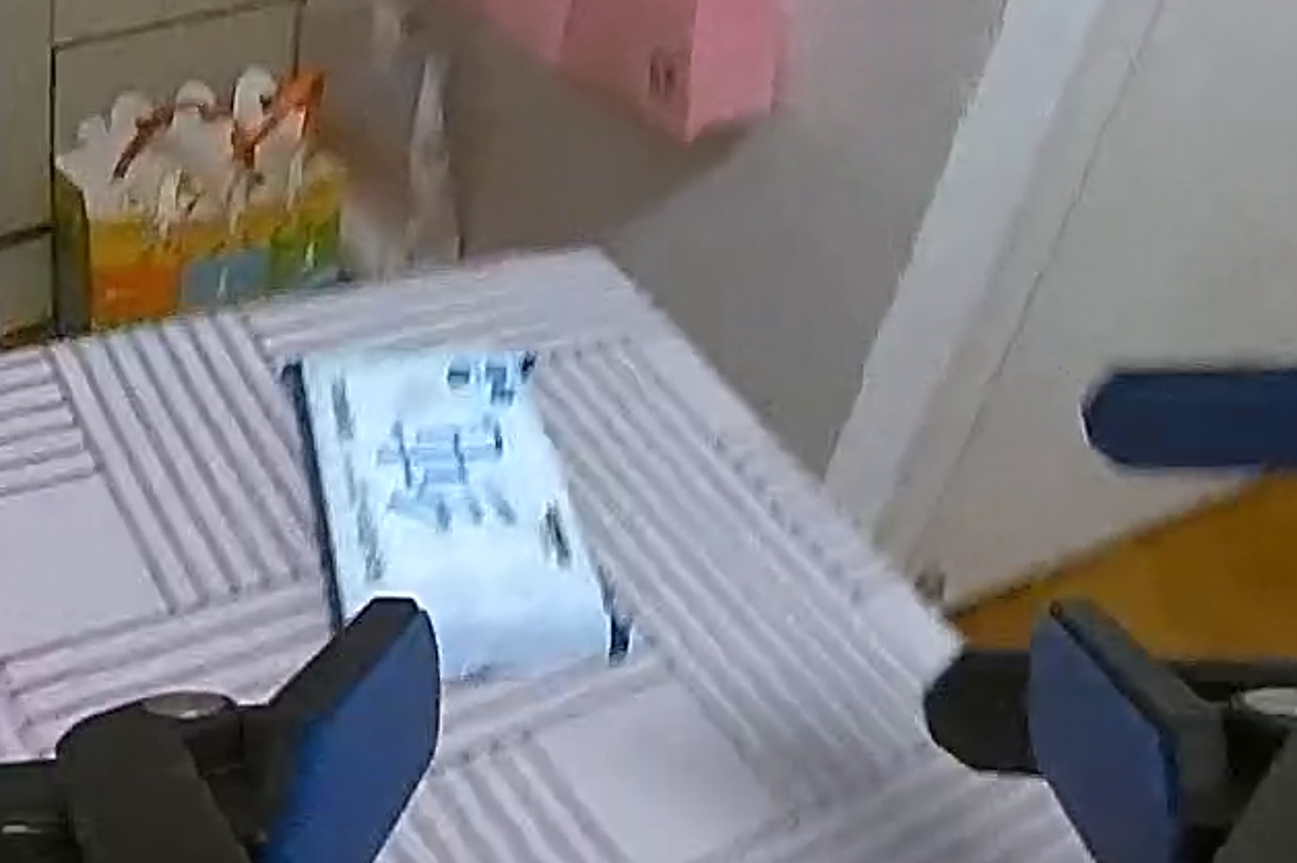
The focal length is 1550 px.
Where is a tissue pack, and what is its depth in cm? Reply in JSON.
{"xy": [459, 521], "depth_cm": 45.8}
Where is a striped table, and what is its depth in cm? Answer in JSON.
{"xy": [124, 527], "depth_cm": 43.6}
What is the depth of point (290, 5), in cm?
138.8
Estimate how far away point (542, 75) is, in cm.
128.0
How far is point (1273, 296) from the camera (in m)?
1.39
